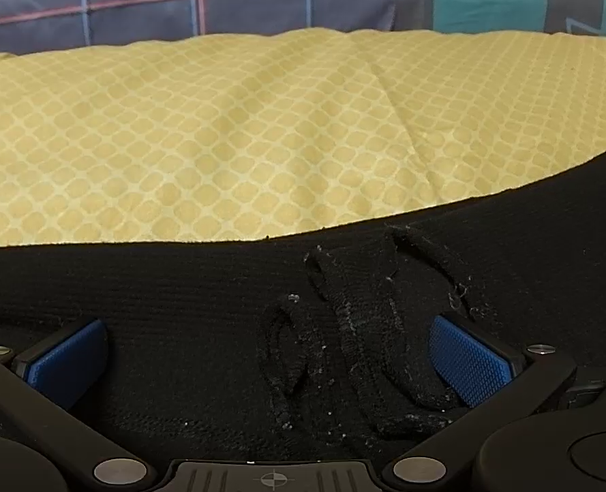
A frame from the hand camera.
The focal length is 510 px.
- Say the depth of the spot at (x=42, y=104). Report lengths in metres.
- 0.231 m, roughly.
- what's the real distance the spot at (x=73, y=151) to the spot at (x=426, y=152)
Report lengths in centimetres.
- 16.1 cm or so.
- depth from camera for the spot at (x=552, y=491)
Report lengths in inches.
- 2.1 in, roughly.
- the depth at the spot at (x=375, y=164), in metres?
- Estimated at 0.220 m.
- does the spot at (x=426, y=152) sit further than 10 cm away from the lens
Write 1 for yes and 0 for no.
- 1
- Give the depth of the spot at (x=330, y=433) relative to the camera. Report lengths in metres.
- Estimated at 0.124 m.
